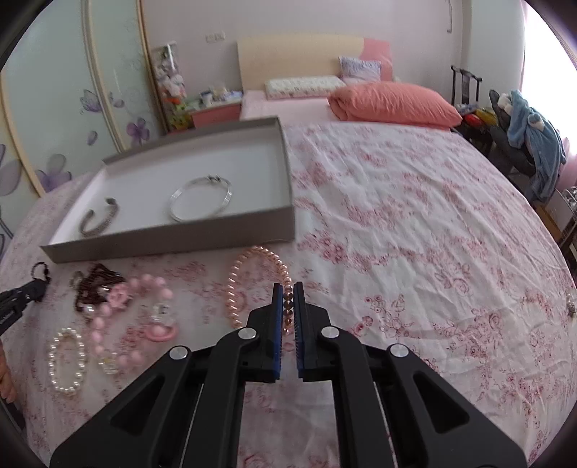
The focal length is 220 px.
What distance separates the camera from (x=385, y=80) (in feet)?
5.504

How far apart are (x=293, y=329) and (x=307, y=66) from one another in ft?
7.164

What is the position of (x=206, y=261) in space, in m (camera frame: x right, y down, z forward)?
(-0.063, 0.021, 0.163)

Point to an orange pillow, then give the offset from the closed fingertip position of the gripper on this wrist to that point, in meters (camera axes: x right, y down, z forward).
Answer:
(393,103), offset (0.515, -0.677, 0.734)

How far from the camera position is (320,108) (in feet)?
4.190

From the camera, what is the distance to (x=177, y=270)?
158mm

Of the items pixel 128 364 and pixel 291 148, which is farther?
pixel 291 148

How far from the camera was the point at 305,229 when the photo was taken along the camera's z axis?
178 millimetres

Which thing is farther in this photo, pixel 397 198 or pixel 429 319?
pixel 397 198

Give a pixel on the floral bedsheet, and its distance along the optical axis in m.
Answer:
(415,223), 0.175 m

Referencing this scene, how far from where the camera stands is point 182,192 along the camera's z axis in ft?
0.739

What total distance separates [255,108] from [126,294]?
1.542 m

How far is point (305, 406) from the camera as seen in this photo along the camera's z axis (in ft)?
0.300

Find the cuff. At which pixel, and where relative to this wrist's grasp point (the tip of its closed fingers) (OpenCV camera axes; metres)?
(101, 216), offset (-0.245, -0.059, 0.085)

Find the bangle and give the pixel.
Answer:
(200,198)

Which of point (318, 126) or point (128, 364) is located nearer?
point (128, 364)

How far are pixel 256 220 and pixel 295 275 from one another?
0.151 feet

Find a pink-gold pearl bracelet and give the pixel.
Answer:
[252, 281]

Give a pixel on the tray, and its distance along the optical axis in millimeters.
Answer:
(173, 241), 156 millimeters

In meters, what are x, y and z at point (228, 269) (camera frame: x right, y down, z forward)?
(-0.043, 0.026, 0.157)

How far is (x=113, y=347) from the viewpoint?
0.362 ft

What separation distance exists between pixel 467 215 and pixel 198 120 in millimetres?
2007

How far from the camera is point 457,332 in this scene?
10.6 centimetres
